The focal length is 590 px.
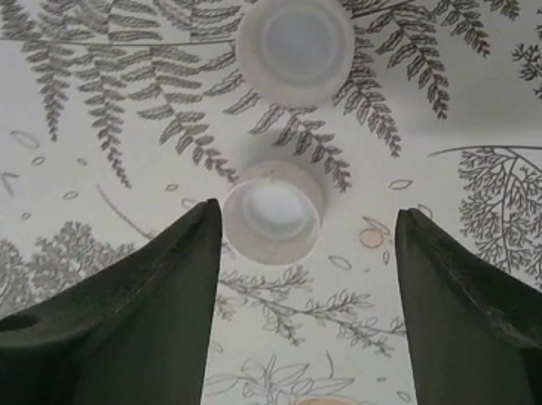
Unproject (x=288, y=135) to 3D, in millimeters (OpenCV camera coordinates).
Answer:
(6, -20, 175)

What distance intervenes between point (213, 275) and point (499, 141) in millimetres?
88

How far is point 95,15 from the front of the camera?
6.67 inches

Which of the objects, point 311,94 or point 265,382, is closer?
point 311,94

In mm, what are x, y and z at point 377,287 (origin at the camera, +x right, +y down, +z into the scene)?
(36, 28, 195)

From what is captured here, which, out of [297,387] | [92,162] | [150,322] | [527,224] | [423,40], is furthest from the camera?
[297,387]

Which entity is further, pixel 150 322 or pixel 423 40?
pixel 423 40

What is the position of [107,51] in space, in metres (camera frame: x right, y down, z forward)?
(-0.049, -0.045, 0.174)

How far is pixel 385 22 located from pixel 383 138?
1.34 inches

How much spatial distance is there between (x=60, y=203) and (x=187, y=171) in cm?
5.0

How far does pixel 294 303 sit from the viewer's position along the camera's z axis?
0.207 metres

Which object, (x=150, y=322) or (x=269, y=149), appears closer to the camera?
(x=150, y=322)

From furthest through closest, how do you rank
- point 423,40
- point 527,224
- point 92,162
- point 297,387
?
point 297,387 > point 92,162 > point 527,224 > point 423,40

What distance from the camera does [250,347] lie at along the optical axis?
22.1 centimetres

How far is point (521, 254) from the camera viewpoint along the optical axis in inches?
6.99

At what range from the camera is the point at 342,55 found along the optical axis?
0.149m

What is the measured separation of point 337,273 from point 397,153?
48 mm

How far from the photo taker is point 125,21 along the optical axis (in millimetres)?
169

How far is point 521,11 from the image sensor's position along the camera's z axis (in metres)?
0.143

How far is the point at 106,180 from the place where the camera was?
198 millimetres

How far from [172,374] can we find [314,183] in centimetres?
8.9

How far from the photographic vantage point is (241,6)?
0.159 m

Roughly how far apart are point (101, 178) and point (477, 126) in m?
0.121
